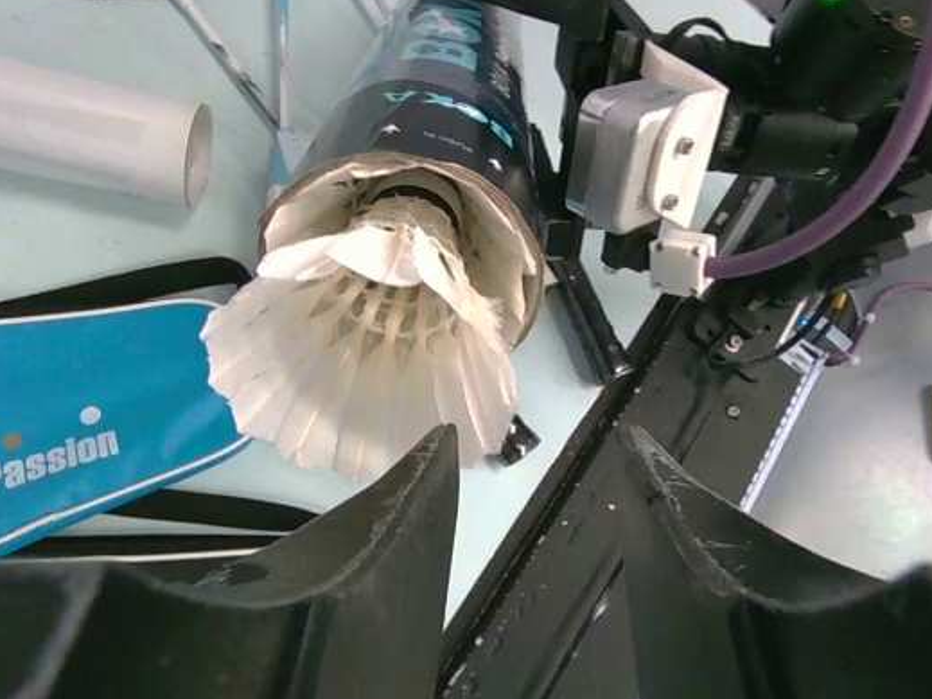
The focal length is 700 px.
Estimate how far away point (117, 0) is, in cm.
48.4
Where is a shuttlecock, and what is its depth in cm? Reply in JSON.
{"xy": [385, 313], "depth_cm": 17.9}
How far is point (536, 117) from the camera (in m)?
0.568
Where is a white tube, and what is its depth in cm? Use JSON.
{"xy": [38, 121], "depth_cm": 39.8}
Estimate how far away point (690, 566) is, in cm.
7.8
